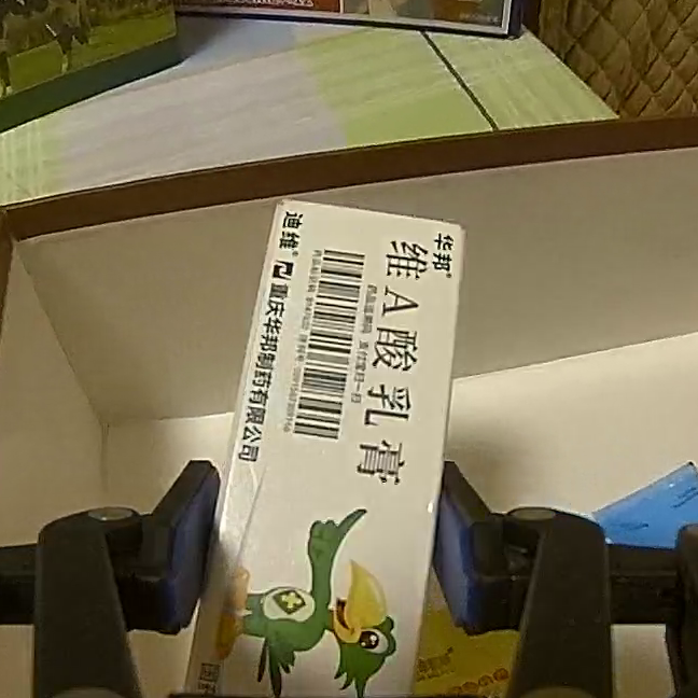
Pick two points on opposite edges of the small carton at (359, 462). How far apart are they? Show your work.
Actual size ~ 3.6 cm
Edges: (233, 443), (440, 475)
Apparent size = sqrt((440 - 233)**2 + (475 - 443)**2) = 209 px
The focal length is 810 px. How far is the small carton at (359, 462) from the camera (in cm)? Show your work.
Distance from the camera = focal length * actual size / apparent size = 810 * 3.6 / 209 = 14.0 cm
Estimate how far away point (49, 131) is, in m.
0.41
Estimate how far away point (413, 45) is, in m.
0.46
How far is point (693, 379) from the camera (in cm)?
30.0
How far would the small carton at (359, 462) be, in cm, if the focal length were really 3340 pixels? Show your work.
Distance from the camera = focal length * actual size / apparent size = 3340 * 3.6 / 209 = 57.5 cm
